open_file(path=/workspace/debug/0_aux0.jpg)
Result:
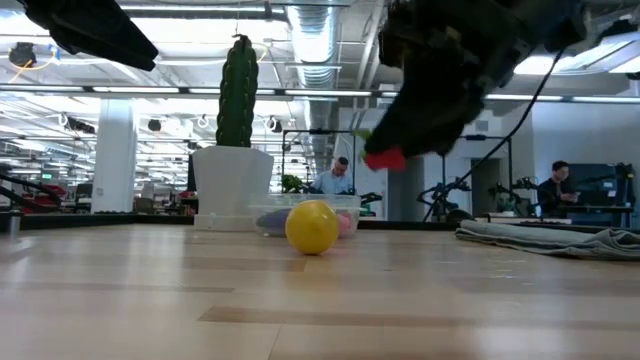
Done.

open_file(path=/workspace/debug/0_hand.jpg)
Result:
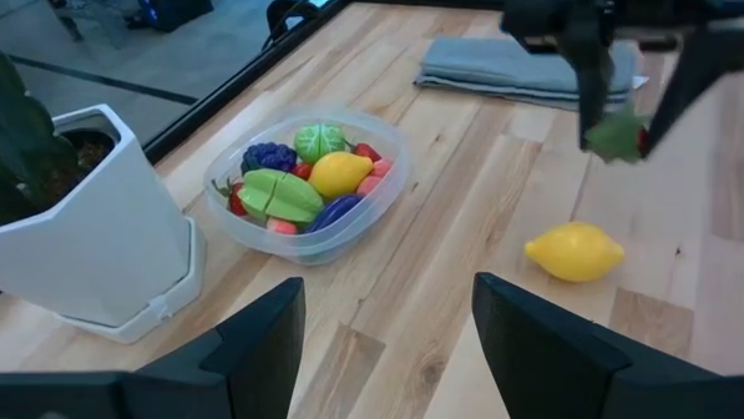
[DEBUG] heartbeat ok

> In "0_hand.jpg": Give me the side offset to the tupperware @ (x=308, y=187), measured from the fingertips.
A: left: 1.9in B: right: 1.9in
A
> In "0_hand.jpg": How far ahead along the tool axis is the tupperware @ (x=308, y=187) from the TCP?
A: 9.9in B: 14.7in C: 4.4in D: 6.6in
A
